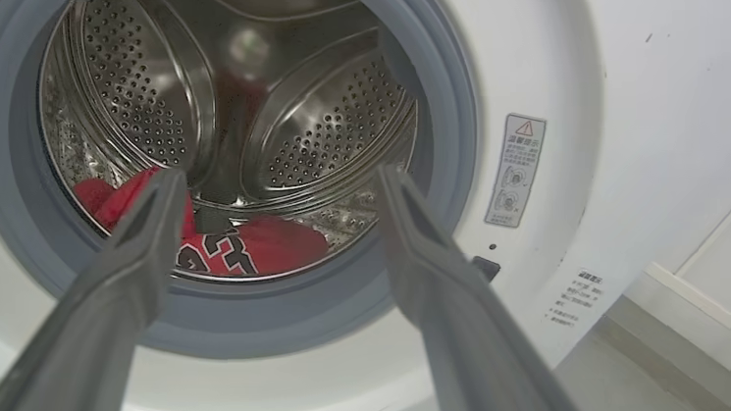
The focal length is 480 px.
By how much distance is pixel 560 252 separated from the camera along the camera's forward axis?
366 millimetres

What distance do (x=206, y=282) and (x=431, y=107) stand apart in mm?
275

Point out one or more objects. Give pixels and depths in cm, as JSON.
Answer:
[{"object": "steel drum", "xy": [133, 78], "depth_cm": 66.8}]

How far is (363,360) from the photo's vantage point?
0.42 meters

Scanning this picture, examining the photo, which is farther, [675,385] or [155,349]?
[675,385]

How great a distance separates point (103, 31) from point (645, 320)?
1.82 metres

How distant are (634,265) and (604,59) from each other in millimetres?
159

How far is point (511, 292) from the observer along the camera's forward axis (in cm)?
39.4

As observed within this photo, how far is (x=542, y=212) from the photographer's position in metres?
0.36

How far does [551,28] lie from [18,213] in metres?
0.38

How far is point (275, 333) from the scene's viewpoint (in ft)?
1.29

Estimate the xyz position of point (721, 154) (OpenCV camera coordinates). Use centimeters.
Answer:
(23.0, -3.4, 34.1)

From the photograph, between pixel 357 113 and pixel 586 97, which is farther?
pixel 357 113

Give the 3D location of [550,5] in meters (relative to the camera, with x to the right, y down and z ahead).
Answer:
(0.108, -0.117, 0.288)

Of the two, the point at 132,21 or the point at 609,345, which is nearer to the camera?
the point at 132,21

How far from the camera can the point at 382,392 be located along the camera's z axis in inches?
16.96

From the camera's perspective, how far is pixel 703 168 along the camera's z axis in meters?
0.34

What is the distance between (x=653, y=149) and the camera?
1.089ft
